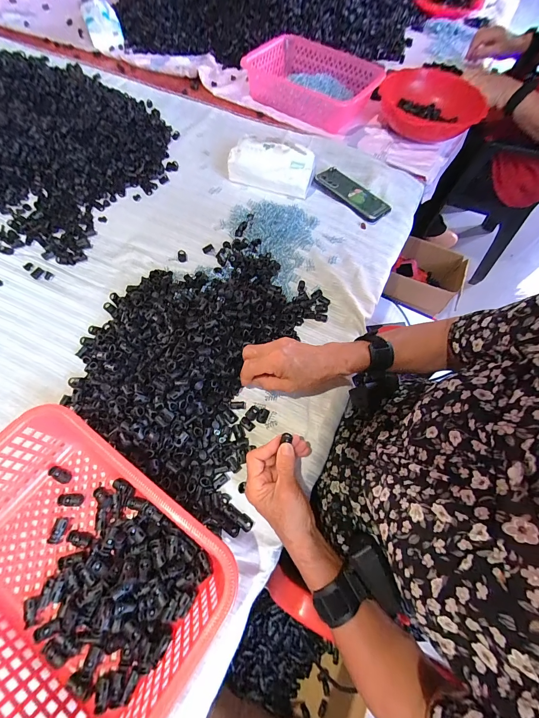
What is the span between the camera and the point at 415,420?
0.310 m

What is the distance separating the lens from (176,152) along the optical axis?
0.650 metres

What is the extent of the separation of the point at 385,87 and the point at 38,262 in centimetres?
87.4

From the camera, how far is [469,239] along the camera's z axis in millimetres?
1280

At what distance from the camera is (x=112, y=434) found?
382 millimetres

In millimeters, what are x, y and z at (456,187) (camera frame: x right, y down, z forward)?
(562, -517, 904)

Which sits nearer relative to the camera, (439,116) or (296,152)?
(296,152)

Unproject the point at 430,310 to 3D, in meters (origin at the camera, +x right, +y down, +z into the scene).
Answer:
(0.538, -0.164, 1.008)

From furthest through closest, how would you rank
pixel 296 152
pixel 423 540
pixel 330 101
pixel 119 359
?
1. pixel 330 101
2. pixel 296 152
3. pixel 119 359
4. pixel 423 540

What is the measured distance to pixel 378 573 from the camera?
31.6 centimetres

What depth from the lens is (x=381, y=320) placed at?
0.853 meters

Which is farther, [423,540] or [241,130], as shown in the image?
[241,130]

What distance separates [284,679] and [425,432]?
73.1cm

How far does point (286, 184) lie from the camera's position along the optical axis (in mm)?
596

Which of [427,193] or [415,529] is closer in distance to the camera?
[415,529]

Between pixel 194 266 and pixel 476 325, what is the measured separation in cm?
43.1

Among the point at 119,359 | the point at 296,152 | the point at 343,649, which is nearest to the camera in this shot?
the point at 343,649

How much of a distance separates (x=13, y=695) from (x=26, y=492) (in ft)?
0.604

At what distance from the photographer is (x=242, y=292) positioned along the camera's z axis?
18.13 inches

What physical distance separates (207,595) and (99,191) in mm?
685

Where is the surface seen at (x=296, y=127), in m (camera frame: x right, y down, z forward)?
(0.066, -0.564, 0.733)

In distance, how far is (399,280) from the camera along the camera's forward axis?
3.129 ft

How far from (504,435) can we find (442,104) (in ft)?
3.063
